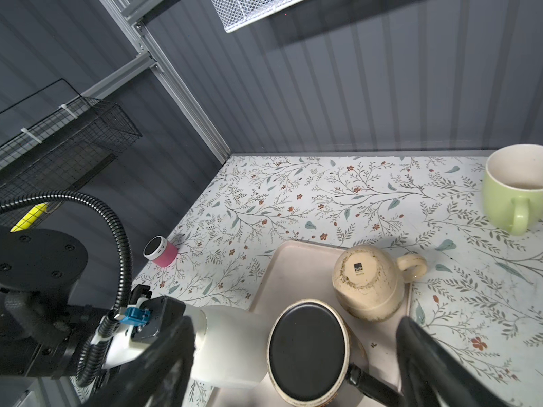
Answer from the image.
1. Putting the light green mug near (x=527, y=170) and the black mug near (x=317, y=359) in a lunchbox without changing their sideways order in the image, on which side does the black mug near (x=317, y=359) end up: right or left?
left
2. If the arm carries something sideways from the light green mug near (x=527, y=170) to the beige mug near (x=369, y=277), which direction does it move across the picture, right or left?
left
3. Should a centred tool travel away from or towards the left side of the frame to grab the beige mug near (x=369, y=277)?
away from
